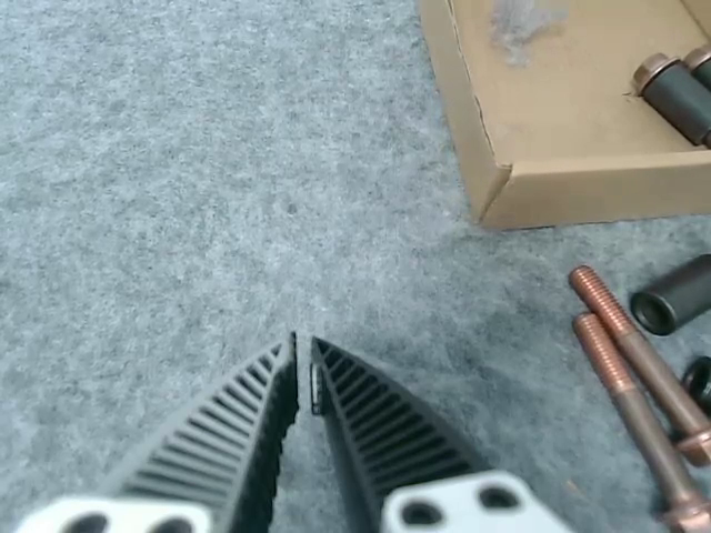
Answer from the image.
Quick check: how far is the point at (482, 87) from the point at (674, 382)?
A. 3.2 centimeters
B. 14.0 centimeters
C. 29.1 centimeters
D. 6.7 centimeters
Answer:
B. 14.0 centimeters
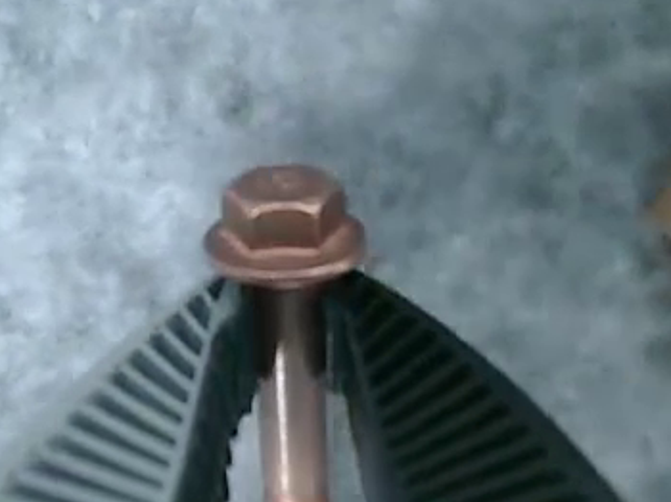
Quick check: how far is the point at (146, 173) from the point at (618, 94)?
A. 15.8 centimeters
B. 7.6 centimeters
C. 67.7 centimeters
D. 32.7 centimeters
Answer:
B. 7.6 centimeters
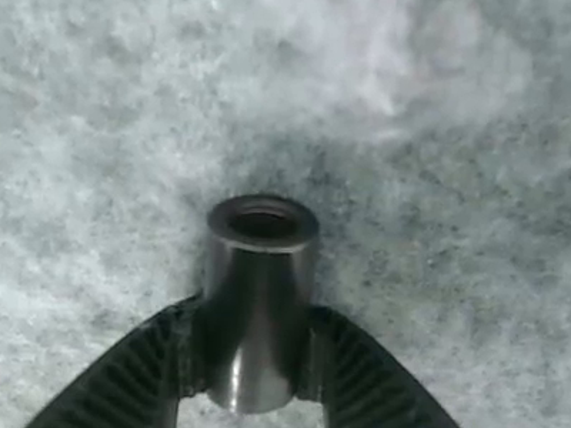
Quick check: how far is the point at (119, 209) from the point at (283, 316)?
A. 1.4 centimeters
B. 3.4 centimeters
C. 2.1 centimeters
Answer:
B. 3.4 centimeters
